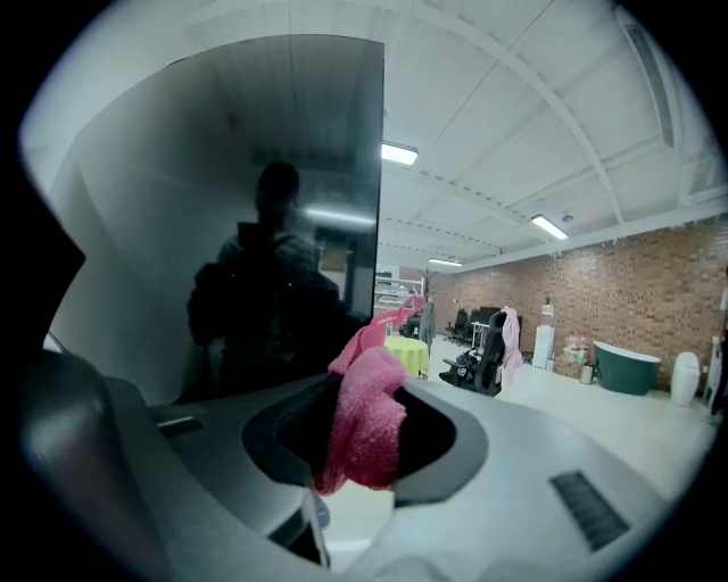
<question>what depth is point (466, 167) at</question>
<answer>1.67 meters</answer>
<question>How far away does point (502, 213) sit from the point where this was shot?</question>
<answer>2.24 meters</answer>
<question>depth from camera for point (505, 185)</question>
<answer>1.75 meters</answer>
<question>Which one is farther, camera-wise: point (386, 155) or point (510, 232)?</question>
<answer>Point (510, 232)</answer>
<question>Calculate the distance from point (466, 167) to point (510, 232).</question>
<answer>2.18 meters</answer>
